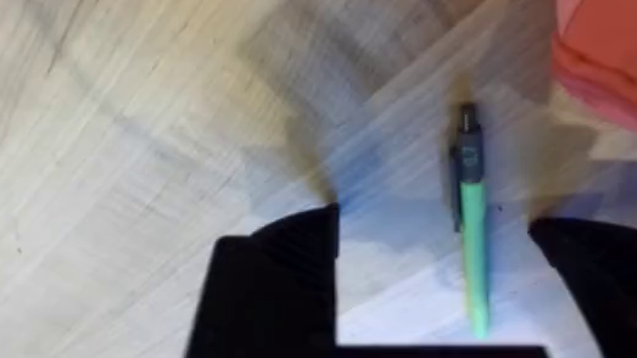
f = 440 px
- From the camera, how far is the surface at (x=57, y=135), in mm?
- roughly 195 mm
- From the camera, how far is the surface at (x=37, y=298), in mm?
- roughly 263 mm
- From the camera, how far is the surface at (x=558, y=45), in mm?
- roughly 132 mm
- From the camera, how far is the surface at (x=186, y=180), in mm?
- roughly 203 mm
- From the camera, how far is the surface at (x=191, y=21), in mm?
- roughly 162 mm
